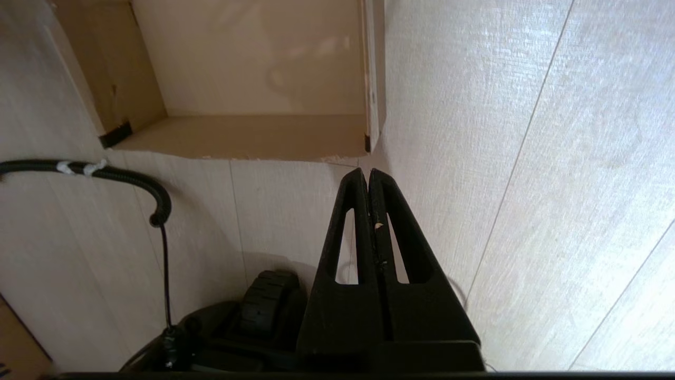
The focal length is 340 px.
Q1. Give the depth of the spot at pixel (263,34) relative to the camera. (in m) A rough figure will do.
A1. 0.41 m

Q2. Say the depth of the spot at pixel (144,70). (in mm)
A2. 447 mm

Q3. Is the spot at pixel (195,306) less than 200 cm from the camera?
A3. Yes

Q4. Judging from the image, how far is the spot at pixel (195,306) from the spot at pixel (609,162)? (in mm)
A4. 793 mm

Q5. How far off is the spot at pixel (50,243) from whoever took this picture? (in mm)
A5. 767 mm

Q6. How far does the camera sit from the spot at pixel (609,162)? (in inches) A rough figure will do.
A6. 16 in

